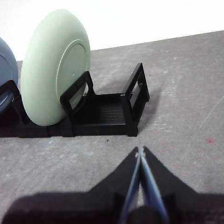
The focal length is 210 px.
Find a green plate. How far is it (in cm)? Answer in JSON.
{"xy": [55, 65], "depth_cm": 30.1}
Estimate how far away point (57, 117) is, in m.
0.351
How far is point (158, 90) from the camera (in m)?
0.446
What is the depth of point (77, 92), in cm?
38.9
